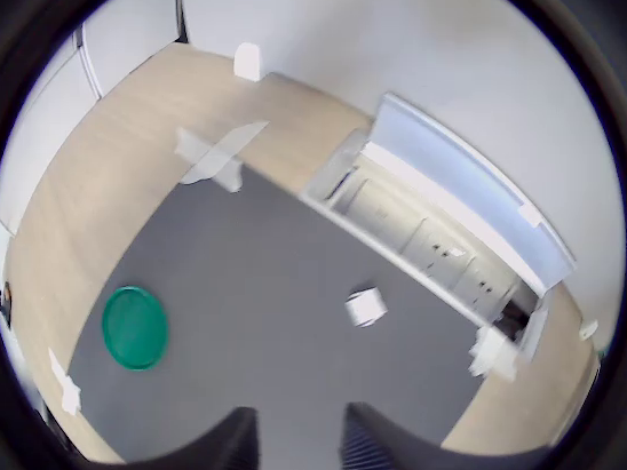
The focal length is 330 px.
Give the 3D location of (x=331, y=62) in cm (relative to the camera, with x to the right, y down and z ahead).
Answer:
(1.9, -18.7, 29.7)

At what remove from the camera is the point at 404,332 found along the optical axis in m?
0.27

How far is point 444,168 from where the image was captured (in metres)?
0.30

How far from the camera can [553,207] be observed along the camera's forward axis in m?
0.23

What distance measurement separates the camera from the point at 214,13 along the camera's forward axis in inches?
11.37

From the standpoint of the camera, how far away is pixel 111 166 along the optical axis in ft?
1.07

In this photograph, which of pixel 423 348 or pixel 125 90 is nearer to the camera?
pixel 423 348

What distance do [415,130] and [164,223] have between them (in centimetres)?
26.9

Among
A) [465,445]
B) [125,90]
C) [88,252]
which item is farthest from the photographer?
[125,90]

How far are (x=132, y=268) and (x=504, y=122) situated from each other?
392 millimetres

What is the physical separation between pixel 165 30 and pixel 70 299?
499mm

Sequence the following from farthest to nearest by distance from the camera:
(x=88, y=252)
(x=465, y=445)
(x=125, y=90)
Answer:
1. (x=125, y=90)
2. (x=88, y=252)
3. (x=465, y=445)

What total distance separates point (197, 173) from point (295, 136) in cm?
11.4

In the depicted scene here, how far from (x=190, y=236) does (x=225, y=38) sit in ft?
0.92

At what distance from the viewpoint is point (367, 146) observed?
0.34m

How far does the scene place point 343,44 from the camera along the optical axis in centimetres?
26.3

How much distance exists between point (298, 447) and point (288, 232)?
207 mm

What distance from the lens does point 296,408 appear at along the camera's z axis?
243 millimetres

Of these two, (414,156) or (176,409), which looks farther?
(414,156)

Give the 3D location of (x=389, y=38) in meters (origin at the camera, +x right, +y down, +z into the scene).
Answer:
(0.070, -0.181, 0.224)

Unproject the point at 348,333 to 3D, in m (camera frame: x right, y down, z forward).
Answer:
(0.030, 0.085, 0.270)

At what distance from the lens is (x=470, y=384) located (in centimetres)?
25.1
